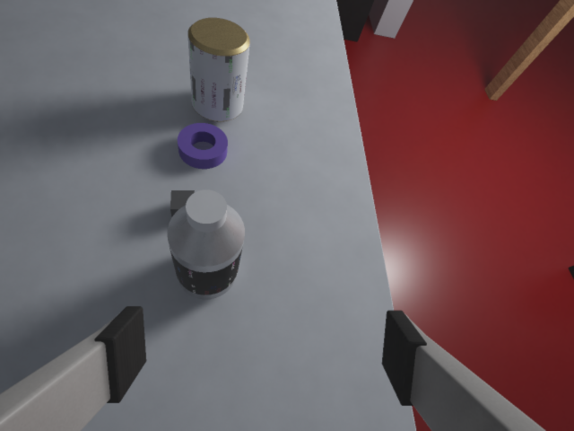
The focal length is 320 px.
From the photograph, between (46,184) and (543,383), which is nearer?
(46,184)

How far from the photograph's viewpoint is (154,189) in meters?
0.39

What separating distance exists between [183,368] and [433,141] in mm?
1541

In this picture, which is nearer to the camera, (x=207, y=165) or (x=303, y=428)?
(x=303, y=428)

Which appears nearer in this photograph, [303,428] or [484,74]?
[303,428]

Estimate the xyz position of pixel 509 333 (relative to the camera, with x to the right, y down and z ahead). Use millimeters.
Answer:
(749, 396, 1083)

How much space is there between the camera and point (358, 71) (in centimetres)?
169.9

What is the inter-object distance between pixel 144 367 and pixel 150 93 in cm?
36.5

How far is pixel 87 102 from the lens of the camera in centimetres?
43.4

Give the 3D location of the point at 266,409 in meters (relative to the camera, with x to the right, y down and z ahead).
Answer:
(-0.018, 0.177, 0.293)

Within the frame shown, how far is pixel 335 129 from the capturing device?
50.6 centimetres

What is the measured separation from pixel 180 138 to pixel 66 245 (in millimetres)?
176

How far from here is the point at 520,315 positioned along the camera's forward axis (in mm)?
1128

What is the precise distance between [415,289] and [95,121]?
103.4 centimetres

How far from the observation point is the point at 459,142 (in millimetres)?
1562

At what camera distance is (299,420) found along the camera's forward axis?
0.29 metres

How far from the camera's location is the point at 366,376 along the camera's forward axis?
32.6 cm
